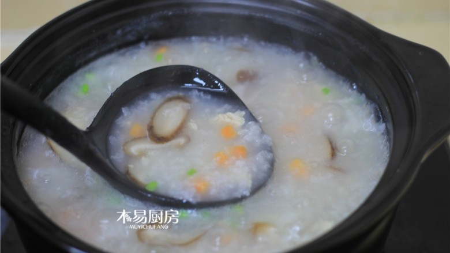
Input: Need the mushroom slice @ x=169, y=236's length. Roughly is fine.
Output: Probably 4 centimetres.
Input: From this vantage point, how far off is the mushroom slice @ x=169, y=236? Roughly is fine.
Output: The mushroom slice @ x=169, y=236 sits about 43 centimetres away.
